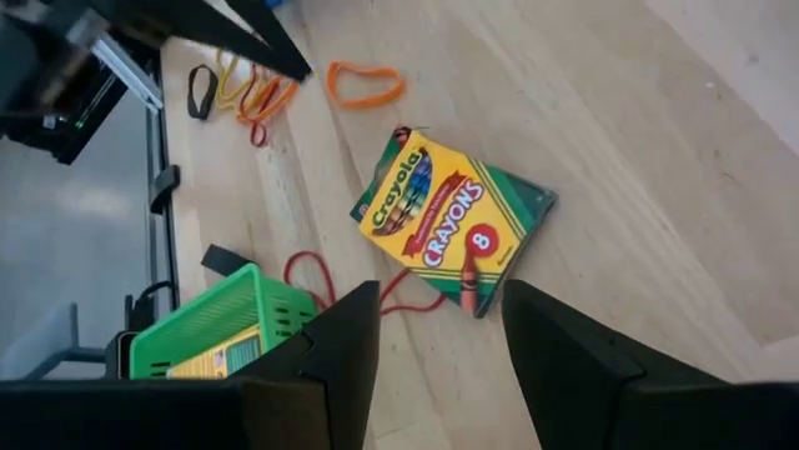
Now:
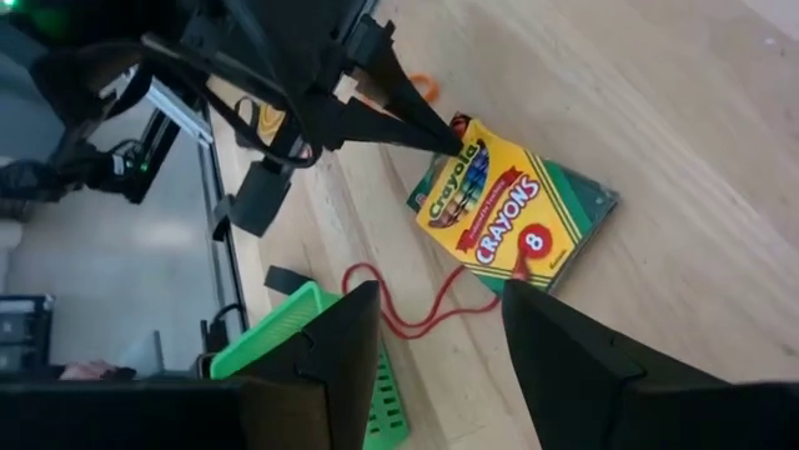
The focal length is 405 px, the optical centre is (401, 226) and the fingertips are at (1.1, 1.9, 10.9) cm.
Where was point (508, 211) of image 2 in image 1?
[454, 214]
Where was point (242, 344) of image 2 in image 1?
[170, 323]
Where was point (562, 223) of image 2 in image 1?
[507, 221]
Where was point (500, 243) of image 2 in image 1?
[448, 245]
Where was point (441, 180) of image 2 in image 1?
[384, 188]
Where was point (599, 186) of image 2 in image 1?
[540, 187]
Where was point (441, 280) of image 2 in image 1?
[387, 280]
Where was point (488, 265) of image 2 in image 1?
[436, 267]
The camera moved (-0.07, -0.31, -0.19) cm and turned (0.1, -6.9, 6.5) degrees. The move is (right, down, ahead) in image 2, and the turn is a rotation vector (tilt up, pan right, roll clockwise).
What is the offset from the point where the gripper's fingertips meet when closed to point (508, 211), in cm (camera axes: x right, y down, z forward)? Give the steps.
In image 1: (454, 214)
Lens distortion: small
Corrected for the turn = (454, 214) rotated by (-0.1, 6.9, -6.5) degrees = (503, 206)
Disparity in x = 503 - 508 = -5 px, too small to triangulate
Depth ≈ 21.1 cm
Right of the camera = (x - centre x) · depth / focal length = (508 - 401) · 21.1 / 405 = 5.6 cm
Down from the camera = (y - centre y) · depth / focal length = (211 - 226) · 21.1 / 405 = -0.8 cm
Offset = (right, down, depth) - fingertips = (5.6, -0.8, 21.1) - (1.1, 1.9, 10.9) = (4.5, -2.7, 10.2) cm
Would closing now pinch that exact spot? no
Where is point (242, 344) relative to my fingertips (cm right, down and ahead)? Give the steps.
In image 1: (170, 323)
Lens distortion: small
Corrected for the turn = (170, 323) rotated by (-0.1, 6.9, -6.5) degrees = (242, 340)
Disparity in y = 340 - 344 = -4 px, too small to triangulate
Depth ≈ 29.8 cm
Right of the camera = (x - centre x) · depth / focal length = (242 - 401) · 29.8 / 405 = -11.7 cm
Down from the camera = (y - centre y) · depth / focal length = (344 - 226) · 29.8 / 405 = 8.7 cm
Offset = (right, down, depth) - fingertips = (-11.7, 8.7, 29.8) - (1.1, 1.9, 10.9) = (-12.8, 6.8, 18.9) cm
Would closing now pinch that exact spot? no
